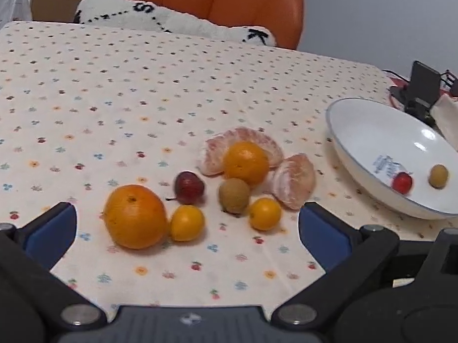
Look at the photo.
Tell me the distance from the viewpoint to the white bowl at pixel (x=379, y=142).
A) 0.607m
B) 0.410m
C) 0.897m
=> B
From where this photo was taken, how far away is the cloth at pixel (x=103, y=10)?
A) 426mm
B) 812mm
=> B
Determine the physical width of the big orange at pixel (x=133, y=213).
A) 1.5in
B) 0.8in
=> A
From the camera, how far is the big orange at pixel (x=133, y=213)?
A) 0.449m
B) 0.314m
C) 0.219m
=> C
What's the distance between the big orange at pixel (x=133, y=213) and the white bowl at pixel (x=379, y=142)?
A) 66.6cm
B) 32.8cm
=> B
